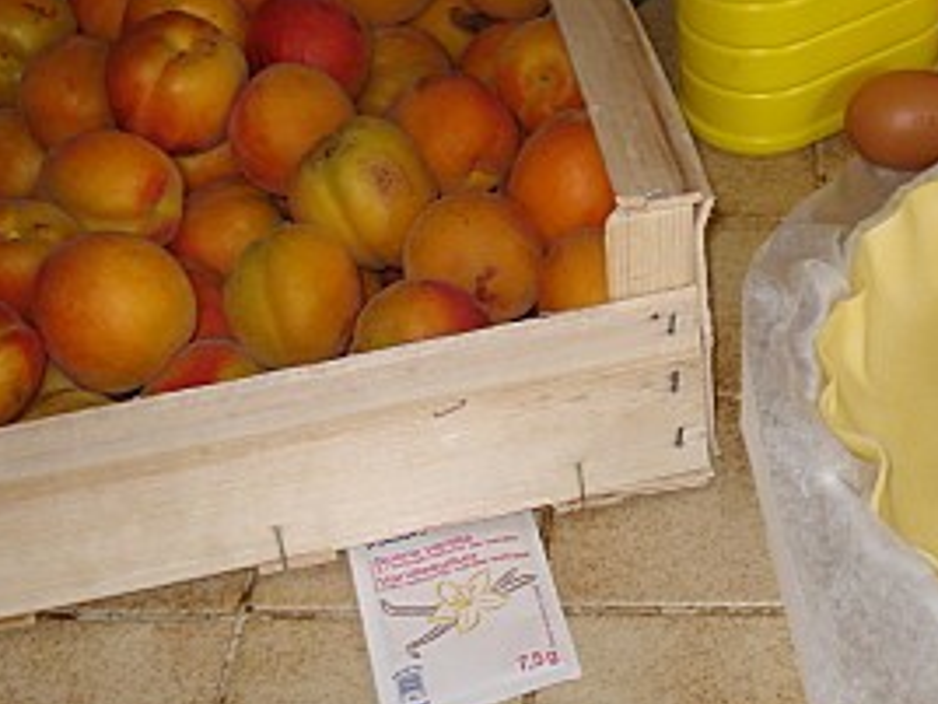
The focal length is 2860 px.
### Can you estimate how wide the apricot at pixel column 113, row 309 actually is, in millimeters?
Around 52 millimeters, I'd say.

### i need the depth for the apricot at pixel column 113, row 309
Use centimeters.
It's about 95.4 centimeters away.

